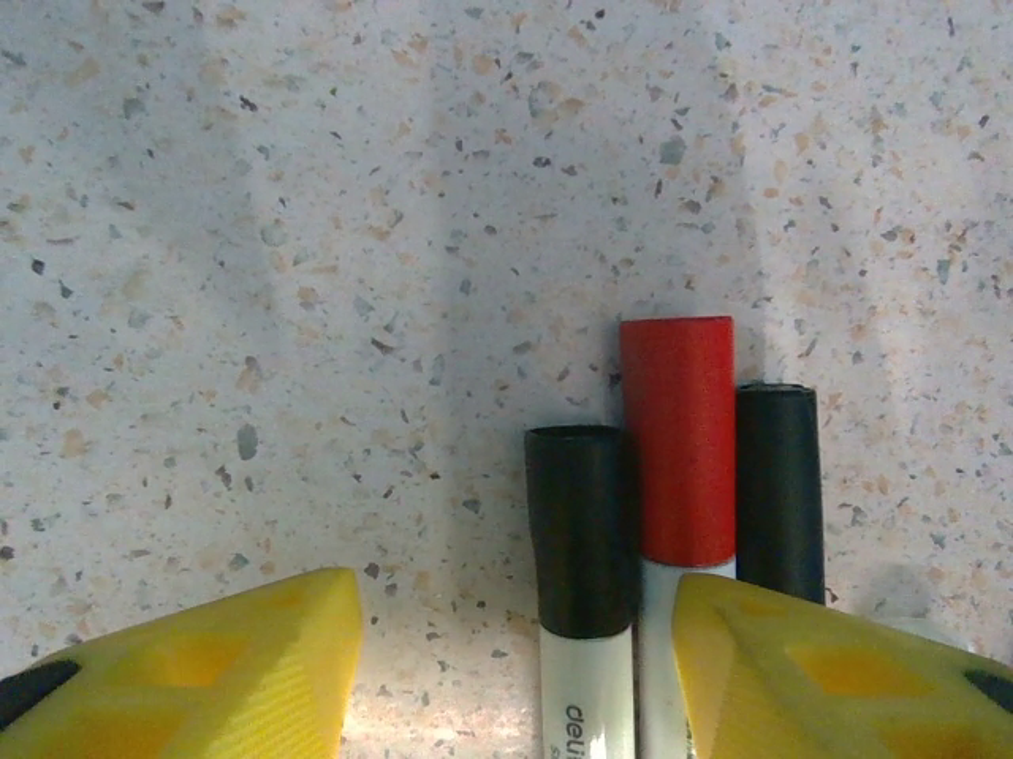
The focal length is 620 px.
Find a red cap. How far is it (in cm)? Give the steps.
Location: (676, 359)
Edges: (676, 318), (684, 564)
Size in pixels = √((684 − 676)² + (564 − 318)²) = 246 px
True size ≈ 3.7 cm
Depth = focal length × true size ÷ size in pixels = 620 × 3.7 ÷ 246 = 9.3 cm
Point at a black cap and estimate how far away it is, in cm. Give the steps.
Location: (581, 513)
Edges: (532, 534), (633, 529)
Size in pixels = √((633 − 532)² + (534 − 529)²) = 101 px
True size ≈ 1.6 cm
Depth = focal length × true size ÷ size in pixels = 620 × 1.6 ÷ 101 = 9.8 cm
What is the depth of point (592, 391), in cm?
10.5
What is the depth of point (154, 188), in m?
0.10
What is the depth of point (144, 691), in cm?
5.9
